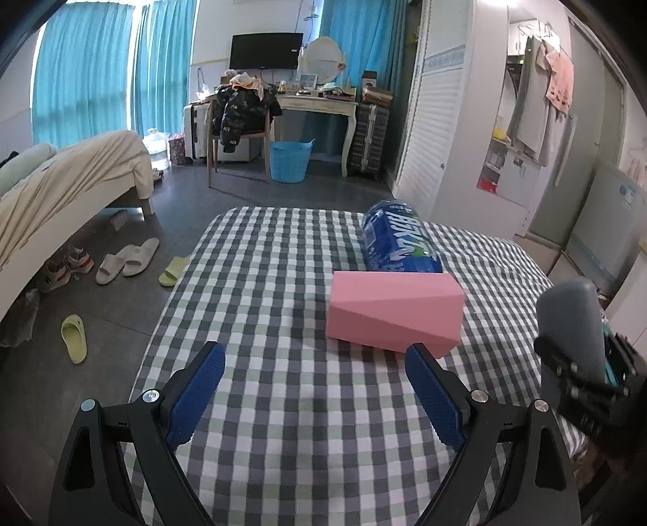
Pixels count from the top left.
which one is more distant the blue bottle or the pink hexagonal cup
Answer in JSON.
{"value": "blue bottle"}
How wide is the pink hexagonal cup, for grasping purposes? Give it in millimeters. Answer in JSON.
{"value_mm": 57}
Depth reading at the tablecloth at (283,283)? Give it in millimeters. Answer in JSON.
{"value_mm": 236}
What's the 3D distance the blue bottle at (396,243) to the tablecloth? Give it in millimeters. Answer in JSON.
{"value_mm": 110}
